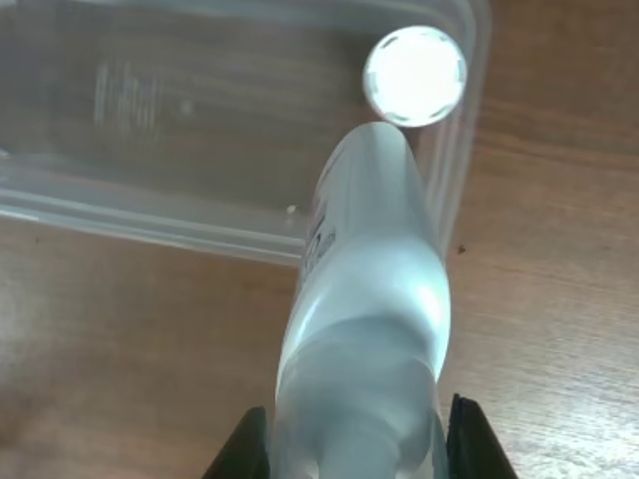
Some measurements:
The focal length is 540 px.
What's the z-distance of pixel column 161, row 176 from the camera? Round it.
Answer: 14 in
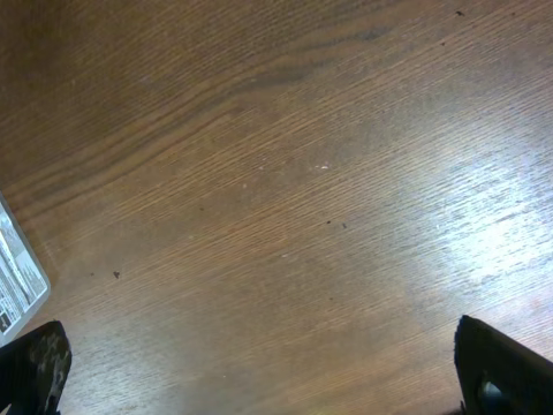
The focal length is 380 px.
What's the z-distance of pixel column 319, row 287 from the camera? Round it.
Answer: 11 in
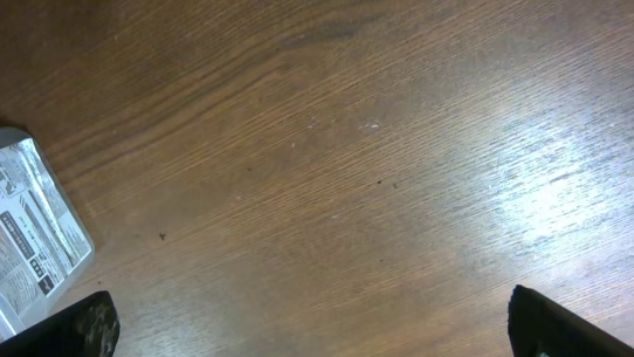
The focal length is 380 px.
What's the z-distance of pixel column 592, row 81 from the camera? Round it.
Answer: 10 in
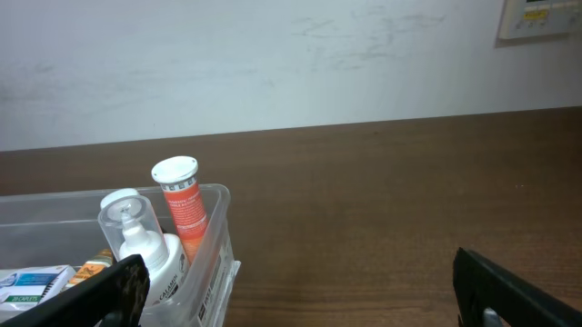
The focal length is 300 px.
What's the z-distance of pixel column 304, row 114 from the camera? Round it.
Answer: 24 in
